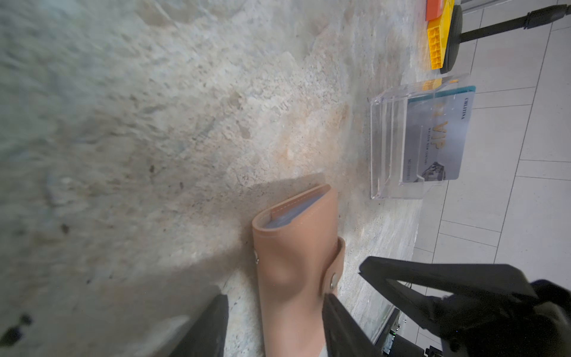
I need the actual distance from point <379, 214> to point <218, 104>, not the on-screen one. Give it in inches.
10.4 inches
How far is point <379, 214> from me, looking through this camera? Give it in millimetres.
275 millimetres
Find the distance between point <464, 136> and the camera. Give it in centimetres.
20.5 centimetres
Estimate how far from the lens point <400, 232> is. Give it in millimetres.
410 millimetres
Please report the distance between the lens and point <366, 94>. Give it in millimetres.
187 millimetres
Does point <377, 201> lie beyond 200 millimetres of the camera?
yes
